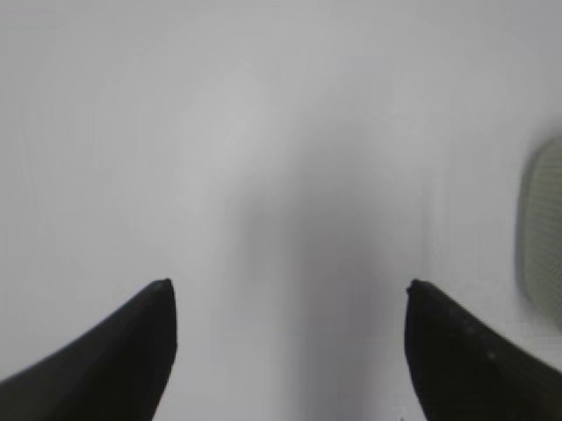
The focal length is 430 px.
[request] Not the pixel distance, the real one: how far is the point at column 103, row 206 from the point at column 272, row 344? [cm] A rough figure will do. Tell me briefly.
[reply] About 14 cm apart.
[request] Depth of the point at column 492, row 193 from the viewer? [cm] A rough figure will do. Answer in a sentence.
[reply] It's roughly 27 cm from the lens.
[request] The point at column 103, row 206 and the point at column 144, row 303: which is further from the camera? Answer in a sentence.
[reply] The point at column 103, row 206 is the more distant one.
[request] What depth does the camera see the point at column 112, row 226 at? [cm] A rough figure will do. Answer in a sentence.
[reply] I'd say 28 cm.
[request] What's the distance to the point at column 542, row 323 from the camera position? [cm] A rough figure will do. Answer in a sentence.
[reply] It's 28 cm away.
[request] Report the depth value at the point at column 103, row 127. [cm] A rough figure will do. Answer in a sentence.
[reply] I'd estimate 28 cm.
